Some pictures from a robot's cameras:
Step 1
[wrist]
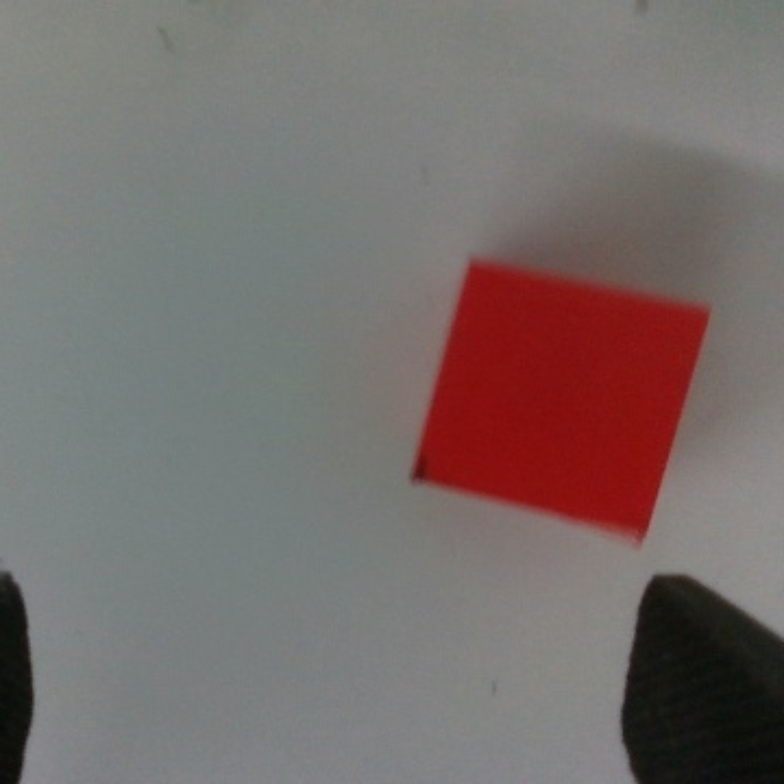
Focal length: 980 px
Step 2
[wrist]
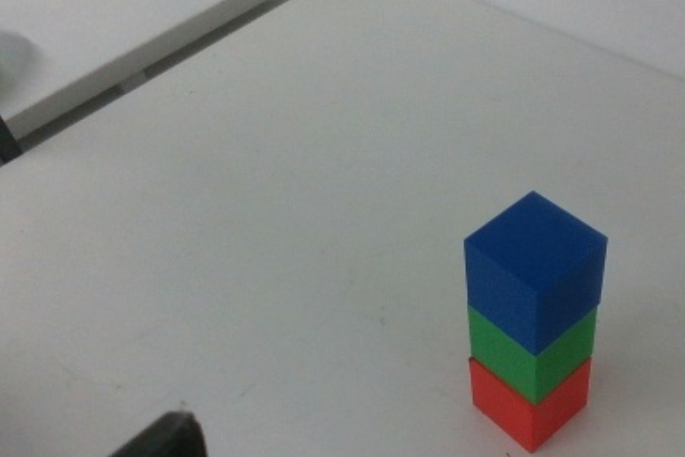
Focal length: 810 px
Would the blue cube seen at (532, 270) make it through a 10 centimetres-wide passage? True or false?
True.
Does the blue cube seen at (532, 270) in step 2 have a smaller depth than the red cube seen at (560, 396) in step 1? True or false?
False.
